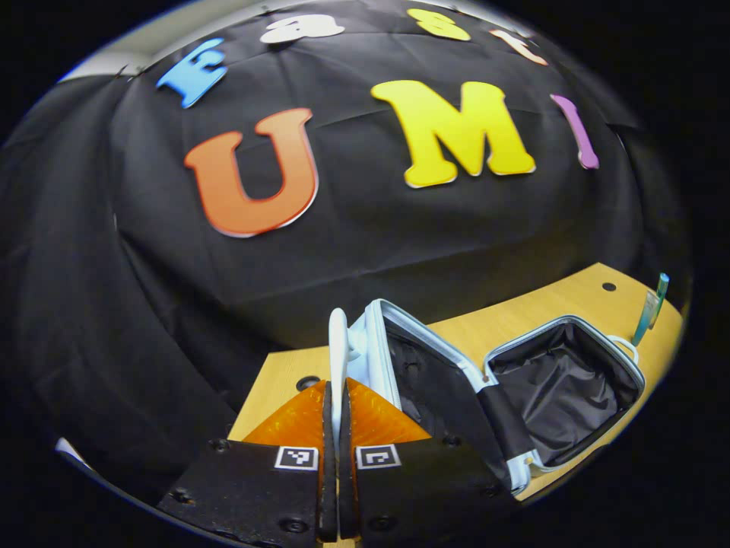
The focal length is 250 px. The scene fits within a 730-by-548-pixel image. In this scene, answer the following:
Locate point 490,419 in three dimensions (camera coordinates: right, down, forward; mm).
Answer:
(169, 210, 226)

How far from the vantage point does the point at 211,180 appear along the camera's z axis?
405 millimetres

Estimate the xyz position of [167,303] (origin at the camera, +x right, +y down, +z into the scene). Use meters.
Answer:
(-0.475, 0.081, 0.436)

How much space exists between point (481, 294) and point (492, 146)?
1.243 ft

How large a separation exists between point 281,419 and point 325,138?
486 millimetres

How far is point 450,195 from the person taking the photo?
1.411ft

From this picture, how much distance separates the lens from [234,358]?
0.522m

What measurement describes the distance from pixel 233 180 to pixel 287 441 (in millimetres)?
514

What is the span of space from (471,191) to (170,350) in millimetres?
799

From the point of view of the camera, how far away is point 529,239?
464 mm

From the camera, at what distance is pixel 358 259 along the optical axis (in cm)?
47.4

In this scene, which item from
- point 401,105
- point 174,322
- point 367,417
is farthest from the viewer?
point 174,322

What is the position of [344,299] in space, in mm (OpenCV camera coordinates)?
(-42, 61, 499)

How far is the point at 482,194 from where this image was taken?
42.9 cm

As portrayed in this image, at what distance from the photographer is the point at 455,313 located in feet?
1.757

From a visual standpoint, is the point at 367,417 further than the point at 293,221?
No

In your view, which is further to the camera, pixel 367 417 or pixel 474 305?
pixel 474 305

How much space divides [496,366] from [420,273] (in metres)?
0.257

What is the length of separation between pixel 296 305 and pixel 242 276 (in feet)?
0.453

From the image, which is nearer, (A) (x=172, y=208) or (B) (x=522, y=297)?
(A) (x=172, y=208)

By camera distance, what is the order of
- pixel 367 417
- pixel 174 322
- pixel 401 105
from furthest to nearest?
pixel 174 322
pixel 401 105
pixel 367 417

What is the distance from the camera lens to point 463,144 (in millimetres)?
391

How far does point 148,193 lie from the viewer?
36.4 centimetres
